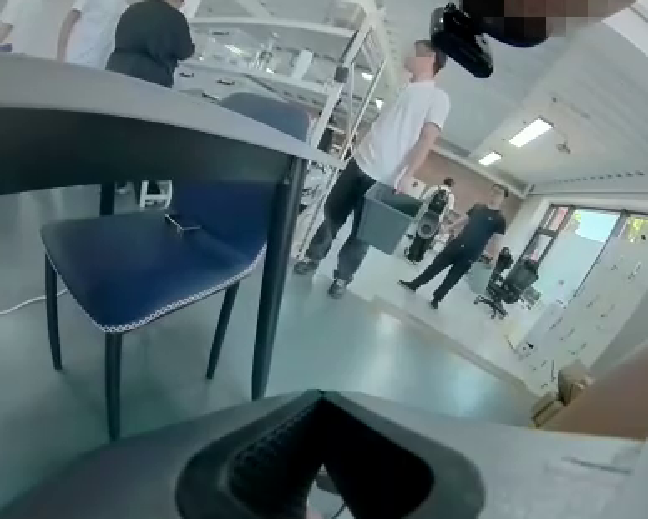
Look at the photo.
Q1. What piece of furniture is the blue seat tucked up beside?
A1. The blue seat is next to a table with dark legs.

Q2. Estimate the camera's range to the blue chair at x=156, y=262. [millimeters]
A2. 451 mm

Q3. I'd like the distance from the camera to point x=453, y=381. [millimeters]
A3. 1219 mm

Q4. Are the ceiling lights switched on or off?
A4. The ceiling lights are switched on.

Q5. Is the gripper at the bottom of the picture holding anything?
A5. No, it doesn't appear to be holding anything.

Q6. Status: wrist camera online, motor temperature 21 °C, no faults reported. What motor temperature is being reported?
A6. 21 °C

